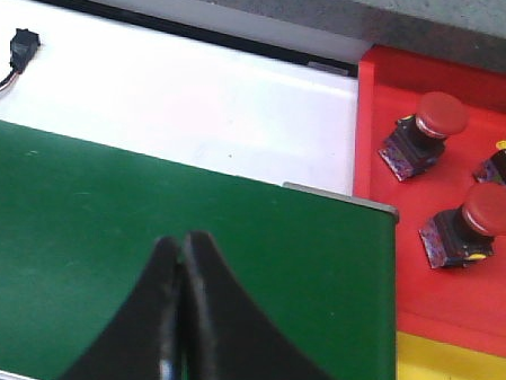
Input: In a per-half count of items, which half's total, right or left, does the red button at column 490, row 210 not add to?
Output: left
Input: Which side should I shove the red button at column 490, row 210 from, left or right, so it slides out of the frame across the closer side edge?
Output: left
